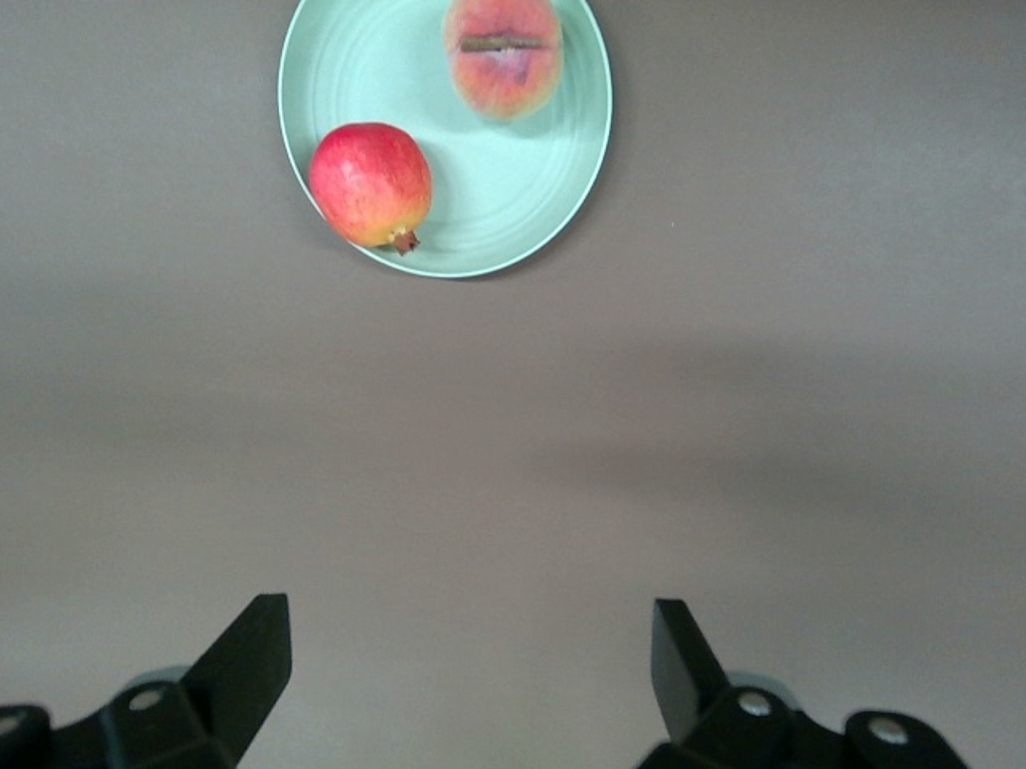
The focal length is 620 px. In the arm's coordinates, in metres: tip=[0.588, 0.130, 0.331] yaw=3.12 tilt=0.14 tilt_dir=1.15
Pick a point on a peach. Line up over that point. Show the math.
Peach: pixel (504, 44)
Going straight down, the gripper lands at: (522, 359)
Error right in the image ≈ -0.006 m
Error up in the image ≈ 0.207 m
Image right, in the arm's axes = (cos(yaw), sin(yaw)) = (cos(3.12), sin(3.12)) = (-1.000, 0.022)
Image up, in the arm's axes = (-sin(yaw), cos(yaw)) = (-0.022, -1.000)
Move = error right × image right + error up × image up = -0.006 × (-1.000, 0.022) + 0.207 × (-0.022, -1.000) = (0.001, -0.207) m
Target = tip + move = (0.588, 0.130) + (0.001, -0.207) = (0.589, -0.077) m
Distance to move = √(0.001² + (-0.207)²) = 0.207 m
Lined up before moving (within 0.02 m)? 0.207 ≥ 0.02, so no
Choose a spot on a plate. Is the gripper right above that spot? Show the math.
Plate: pixel (361, 60)
Going straight down, the gripper lands at: (522, 359)
Error right in the image ≈ -0.112 m
Error up in the image ≈ 0.217 m
Image right, in the arm's axes = (cos(yaw), sin(yaw)) = (cos(3.12), sin(3.12)) = (-1.000, 0.022)
Image up, in the arm's axes = (-sin(yaw), cos(yaw)) = (-0.022, -1.000)
Move = error right × image right + error up × image up = -0.112 × (-1.000, 0.022) + 0.217 × (-0.022, -1.000) = (0.107, -0.219) m
Target = tip + move = (0.588, 0.130) + (0.107, -0.219) = (0.695, -0.089) m
Distance to move = √(0.107² + (-0.219)²) = 0.244 m
Lined up (within 0.02 m)? 0.244 ≥ 0.02, so no
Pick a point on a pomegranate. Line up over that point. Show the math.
Pomegranate: pixel (369, 167)
Going straight down, the gripper lands at: (522, 359)
Error right in the image ≈ -0.091 m
Error up in the image ≈ 0.137 m
Image right, in the arm's axes = (cos(yaw), sin(yaw)) = (cos(3.12), sin(3.12)) = (-1.000, 0.022)
Image up, in the arm's axes = (-sin(yaw), cos(yaw)) = (-0.022, -1.000)
Move = error right × image right + error up × image up = -0.091 × (-1.000, 0.022) + 0.137 × (-0.022, -1.000) = (0.088, -0.139) m
Target = tip + move = (0.588, 0.130) + (0.088, -0.139) = (0.676, -0.009) m
Distance to move = √(0.088² + (-0.139)²) = 0.165 m
Lined up before moving (within 0.02 m)? 0.165 ≥ 0.02, so no
